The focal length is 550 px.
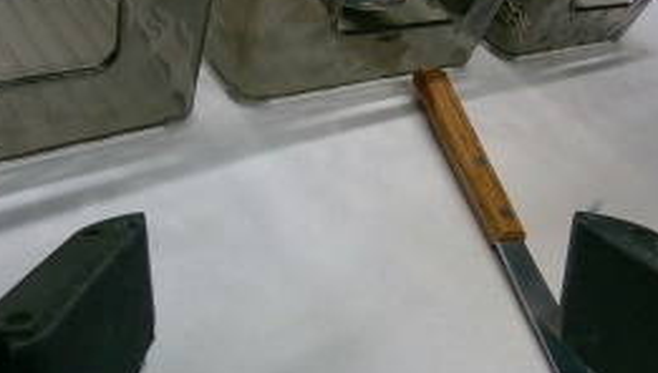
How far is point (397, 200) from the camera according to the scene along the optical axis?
0.707ft

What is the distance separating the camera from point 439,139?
241 mm

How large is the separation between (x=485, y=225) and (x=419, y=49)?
3.86 inches

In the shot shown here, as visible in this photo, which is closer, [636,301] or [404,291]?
[636,301]

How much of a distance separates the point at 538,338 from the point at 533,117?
5.71 inches

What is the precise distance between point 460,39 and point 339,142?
98 mm

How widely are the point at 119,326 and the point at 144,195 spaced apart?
10.8cm

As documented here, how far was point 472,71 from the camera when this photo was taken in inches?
12.23

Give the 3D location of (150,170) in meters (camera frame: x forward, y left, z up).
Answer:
(0.187, 0.062, 0.006)

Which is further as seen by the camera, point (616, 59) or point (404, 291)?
point (616, 59)

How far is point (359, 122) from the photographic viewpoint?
9.60 inches

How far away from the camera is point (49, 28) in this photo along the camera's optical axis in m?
0.217

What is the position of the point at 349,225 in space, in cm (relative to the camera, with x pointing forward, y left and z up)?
(19.8, -0.7, -1.4)

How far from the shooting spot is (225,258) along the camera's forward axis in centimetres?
17.2

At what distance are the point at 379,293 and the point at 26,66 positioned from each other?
0.491 ft

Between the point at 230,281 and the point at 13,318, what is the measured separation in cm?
10.5

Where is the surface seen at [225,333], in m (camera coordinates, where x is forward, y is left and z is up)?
(0.153, 0.029, -0.042)

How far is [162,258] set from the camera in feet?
0.538

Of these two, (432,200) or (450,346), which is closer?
(450,346)

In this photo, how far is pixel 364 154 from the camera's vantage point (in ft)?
0.750

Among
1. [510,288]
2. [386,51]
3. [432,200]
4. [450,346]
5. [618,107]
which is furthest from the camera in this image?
[618,107]

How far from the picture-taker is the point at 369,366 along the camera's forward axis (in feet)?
0.525

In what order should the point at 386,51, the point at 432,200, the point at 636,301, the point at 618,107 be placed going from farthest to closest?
the point at 618,107, the point at 386,51, the point at 432,200, the point at 636,301
